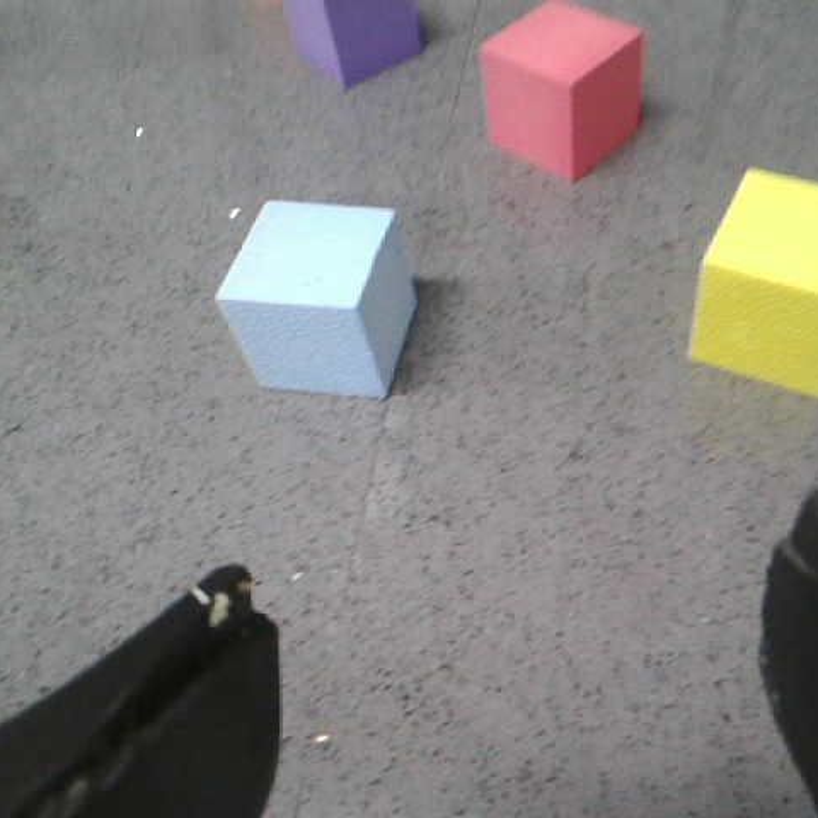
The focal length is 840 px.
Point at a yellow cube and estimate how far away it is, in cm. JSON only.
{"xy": [794, 251], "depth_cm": 32.2}
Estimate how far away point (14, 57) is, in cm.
58.3
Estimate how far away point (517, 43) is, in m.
0.432
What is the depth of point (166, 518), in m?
0.341
